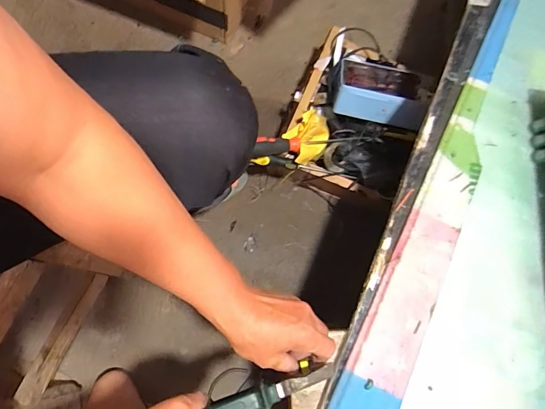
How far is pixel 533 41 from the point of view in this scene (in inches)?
20.13

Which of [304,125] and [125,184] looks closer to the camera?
[125,184]

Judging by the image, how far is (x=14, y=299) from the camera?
0.44 metres

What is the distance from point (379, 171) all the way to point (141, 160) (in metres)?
0.46

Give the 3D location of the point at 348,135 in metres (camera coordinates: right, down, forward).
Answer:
(0.137, -0.124, 0.674)

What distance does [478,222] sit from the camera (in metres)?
0.45

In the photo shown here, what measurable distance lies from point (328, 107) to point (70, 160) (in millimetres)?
573

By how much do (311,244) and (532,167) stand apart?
38.9 centimetres

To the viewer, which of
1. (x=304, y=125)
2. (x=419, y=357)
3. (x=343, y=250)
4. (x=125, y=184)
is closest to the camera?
(x=125, y=184)

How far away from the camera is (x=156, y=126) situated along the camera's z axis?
316 millimetres

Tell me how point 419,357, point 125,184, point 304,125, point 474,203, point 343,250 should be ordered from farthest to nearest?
point 343,250 → point 304,125 → point 474,203 → point 419,357 → point 125,184

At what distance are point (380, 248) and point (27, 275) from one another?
41.6 cm

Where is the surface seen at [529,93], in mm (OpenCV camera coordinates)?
(338, -145, 494)

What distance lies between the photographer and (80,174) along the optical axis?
26.3 cm

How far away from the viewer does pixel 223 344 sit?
0.69 metres

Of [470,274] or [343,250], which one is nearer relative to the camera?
[470,274]

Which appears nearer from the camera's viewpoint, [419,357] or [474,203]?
[419,357]

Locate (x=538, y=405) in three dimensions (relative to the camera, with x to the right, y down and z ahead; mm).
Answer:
(289, 218, 406)

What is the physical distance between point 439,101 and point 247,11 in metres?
0.49

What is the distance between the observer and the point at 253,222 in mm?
740

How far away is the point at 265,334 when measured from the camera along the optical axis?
355 millimetres

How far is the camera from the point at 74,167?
0.853 feet

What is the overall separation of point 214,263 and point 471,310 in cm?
30.3
